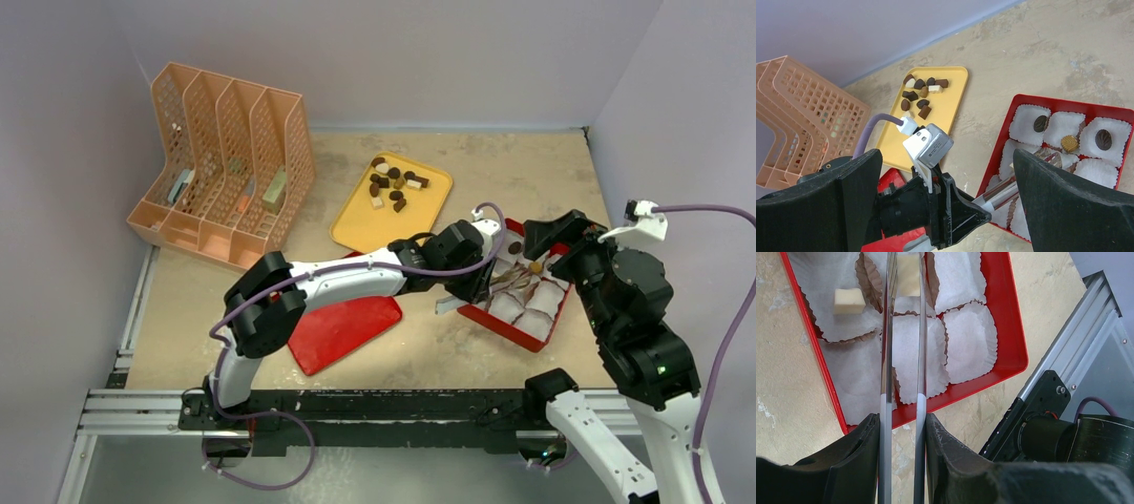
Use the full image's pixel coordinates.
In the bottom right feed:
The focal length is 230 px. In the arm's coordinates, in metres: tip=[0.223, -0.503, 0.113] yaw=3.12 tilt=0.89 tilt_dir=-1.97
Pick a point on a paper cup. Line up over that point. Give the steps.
Paper cup: at (967, 336)
Where the gripper would land: (873, 403)
Offset right in the picture ~ 0.114 m
Offset up in the picture ~ 0.074 m
Picture right, in the arm's axes = (cos(yaw), sin(yaw)) = (cos(3.12), sin(3.12)) = (-1.000, 0.022)
Picture up, in the arm's axes = (-sin(yaw), cos(yaw)) = (-0.022, -1.000)
Move = offset right * picture right + offset up * picture up = 0.114 * (-1.000, 0.022) + 0.074 * (-0.022, -1.000) = (-0.116, -0.071) m
Goal = tip + move = (0.223, -0.503) + (-0.116, -0.071) = (0.107, -0.574) m
Length of the move = sqrt((-0.116)**2 + (-0.071)**2) = 0.136 m
Lined up already (within 0.02 m)? 0.136 >= 0.02, so no
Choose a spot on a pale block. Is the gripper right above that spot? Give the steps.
Pale block: at (909, 281)
Where the gripper would land: (873, 403)
Offset right in the picture ~ 0.009 m
Offset up in the picture ~ 0.095 m
Picture right, in the arm's axes = (cos(yaw), sin(yaw)) = (cos(3.12), sin(3.12)) = (-1.000, 0.022)
Picture up, in the arm's axes = (-sin(yaw), cos(yaw)) = (-0.022, -1.000)
Move = offset right * picture right + offset up * picture up = 0.009 * (-1.000, 0.022) + 0.095 * (-0.022, -1.000) = (-0.011, -0.095) m
Goal = tip + move = (0.223, -0.503) + (-0.011, -0.095) = (0.212, -0.598) m
Length of the move = sqrt((-0.011)**2 + (-0.095)**2) = 0.096 m
Lined up (within 0.02 m)? 0.096 >= 0.02, so no
